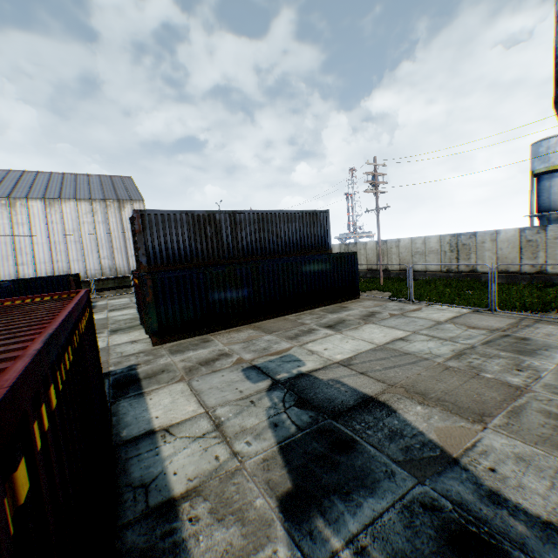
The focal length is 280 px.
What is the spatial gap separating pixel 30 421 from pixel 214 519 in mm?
3374

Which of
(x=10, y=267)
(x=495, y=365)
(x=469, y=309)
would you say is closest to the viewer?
(x=495, y=365)

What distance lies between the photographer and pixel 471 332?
32.8 feet

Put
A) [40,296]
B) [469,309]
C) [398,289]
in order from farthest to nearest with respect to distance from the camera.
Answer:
[398,289] > [469,309] > [40,296]

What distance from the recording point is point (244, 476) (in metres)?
4.45

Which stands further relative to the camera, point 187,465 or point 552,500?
point 187,465

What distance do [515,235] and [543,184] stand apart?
18.9 meters

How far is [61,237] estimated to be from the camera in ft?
102

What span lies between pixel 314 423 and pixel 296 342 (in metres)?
4.98

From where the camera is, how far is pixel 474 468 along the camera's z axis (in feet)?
13.9

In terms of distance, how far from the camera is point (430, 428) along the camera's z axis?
204 inches

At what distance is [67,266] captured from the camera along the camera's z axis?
30766 millimetres

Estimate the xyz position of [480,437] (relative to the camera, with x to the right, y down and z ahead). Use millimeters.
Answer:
(3513, 2754, 4855)

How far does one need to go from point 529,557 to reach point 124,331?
1575cm

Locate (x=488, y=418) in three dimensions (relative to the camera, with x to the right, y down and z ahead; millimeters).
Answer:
(4013, 2662, 5340)

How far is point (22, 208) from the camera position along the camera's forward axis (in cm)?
2973

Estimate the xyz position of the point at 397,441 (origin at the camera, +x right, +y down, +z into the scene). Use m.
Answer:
(2.09, 2.87, 4.93)

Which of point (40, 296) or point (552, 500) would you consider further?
point (40, 296)

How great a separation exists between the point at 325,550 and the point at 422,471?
1.93 m

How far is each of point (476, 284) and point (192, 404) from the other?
18.9 meters

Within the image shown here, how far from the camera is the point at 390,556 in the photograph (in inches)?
124

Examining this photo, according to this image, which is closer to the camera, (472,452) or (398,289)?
(472,452)

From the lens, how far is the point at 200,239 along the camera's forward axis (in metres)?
14.9
